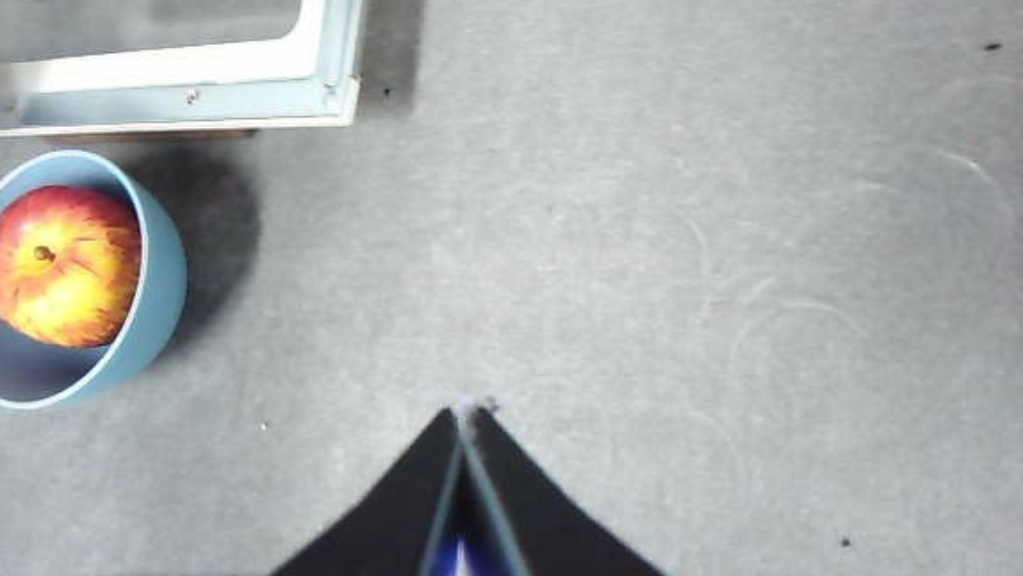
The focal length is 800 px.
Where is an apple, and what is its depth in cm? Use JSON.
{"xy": [63, 246], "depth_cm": 36.3}
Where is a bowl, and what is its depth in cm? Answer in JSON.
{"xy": [11, 368], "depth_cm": 38.4}
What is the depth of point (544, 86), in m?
0.360
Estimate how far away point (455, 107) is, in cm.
37.5
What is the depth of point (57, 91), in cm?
42.6
